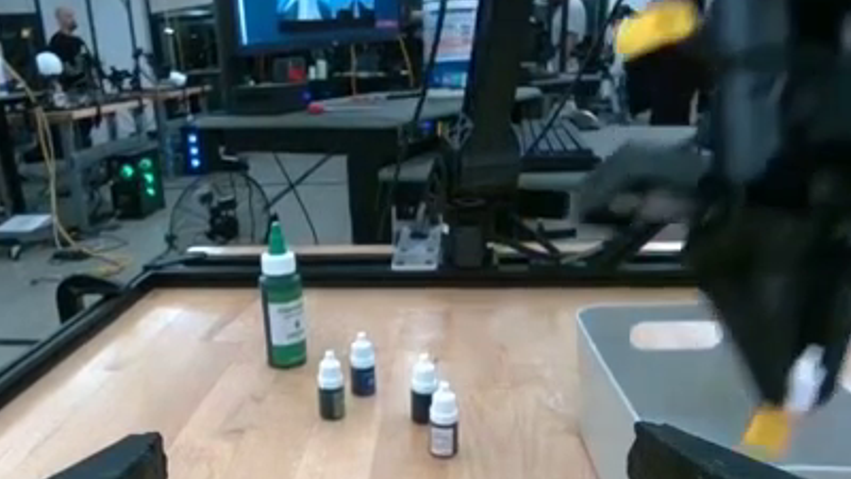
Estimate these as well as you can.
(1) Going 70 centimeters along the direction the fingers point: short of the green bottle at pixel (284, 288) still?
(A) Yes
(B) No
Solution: B
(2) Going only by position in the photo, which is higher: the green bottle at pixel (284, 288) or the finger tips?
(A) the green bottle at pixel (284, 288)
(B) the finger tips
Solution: A
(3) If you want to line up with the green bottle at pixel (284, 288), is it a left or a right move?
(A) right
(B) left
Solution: B
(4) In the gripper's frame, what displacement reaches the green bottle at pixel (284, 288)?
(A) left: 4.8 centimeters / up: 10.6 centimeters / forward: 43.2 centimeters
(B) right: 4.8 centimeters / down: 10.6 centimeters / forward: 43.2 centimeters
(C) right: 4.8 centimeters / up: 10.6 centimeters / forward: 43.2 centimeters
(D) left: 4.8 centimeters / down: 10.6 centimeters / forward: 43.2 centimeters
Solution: D
